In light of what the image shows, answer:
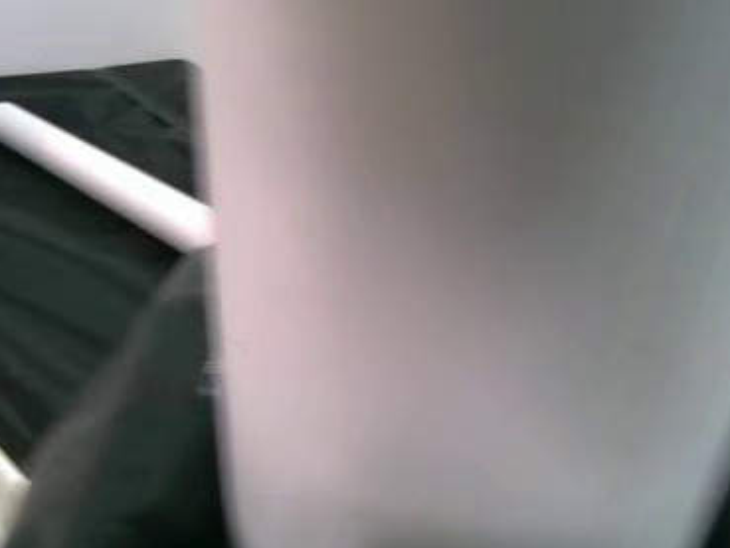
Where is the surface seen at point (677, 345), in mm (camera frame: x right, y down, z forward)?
(24, 5, 62)

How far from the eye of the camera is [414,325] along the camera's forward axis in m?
0.06

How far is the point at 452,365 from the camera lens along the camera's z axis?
0.06 m

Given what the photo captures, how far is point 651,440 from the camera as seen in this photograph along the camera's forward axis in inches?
2.59

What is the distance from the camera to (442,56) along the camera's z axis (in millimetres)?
49

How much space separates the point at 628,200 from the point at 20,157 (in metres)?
0.50

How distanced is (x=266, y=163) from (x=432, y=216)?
0.01 m

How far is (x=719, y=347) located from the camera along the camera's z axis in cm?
6.4

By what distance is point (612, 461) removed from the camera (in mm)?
66

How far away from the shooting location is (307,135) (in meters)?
0.06

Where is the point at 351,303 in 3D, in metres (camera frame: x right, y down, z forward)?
(-0.001, 0.002, 0.060)

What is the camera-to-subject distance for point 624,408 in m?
0.06

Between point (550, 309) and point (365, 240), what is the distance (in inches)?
0.56

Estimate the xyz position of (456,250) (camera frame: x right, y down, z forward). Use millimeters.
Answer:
(6, -2, 56)

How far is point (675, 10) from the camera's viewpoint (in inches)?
1.87
